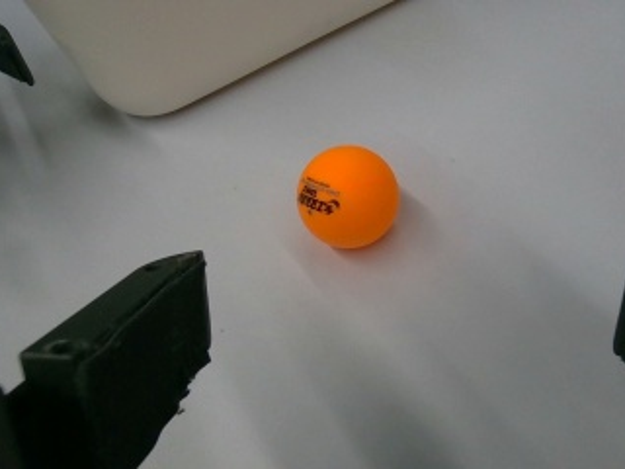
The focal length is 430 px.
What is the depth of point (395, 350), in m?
0.151
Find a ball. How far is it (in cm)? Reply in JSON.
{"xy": [348, 196], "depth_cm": 15.0}
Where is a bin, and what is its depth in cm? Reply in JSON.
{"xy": [180, 40], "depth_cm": 21.3}
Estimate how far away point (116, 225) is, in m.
0.200
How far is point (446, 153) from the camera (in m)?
0.205
